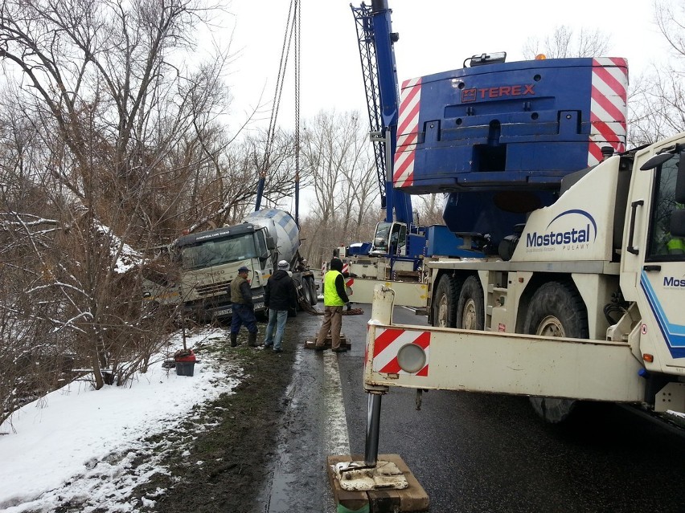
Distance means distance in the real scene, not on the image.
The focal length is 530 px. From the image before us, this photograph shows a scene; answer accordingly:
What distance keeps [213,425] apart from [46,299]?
2.31m

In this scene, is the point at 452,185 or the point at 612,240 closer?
the point at 612,240

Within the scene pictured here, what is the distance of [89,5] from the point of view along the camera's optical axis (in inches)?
502

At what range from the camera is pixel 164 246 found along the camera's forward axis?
287 inches

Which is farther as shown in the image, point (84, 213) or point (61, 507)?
point (84, 213)

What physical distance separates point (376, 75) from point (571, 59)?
476 inches

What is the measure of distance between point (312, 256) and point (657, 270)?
218ft

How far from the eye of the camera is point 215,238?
1338cm

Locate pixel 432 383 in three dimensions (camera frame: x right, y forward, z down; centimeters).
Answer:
(57, 338, 81)

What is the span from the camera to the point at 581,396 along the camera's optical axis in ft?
11.3

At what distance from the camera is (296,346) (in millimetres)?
10273

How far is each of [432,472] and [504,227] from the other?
4030 mm

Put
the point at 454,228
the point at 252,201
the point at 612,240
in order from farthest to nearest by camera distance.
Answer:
the point at 252,201 → the point at 454,228 → the point at 612,240

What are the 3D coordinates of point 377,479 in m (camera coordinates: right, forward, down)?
(0.23, 3.50, 1.48)

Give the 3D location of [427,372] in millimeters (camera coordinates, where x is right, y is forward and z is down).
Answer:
(542, 3375, 745)

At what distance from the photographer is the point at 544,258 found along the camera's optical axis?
16.6ft

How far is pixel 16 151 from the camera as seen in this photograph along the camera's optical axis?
7.27m

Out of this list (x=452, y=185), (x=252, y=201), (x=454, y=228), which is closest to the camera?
(x=452, y=185)

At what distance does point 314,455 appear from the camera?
174 inches

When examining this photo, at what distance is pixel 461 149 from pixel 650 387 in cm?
337

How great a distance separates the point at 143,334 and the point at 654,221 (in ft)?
18.1

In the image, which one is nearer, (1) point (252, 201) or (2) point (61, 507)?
(2) point (61, 507)

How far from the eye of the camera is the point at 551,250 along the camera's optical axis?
491 centimetres
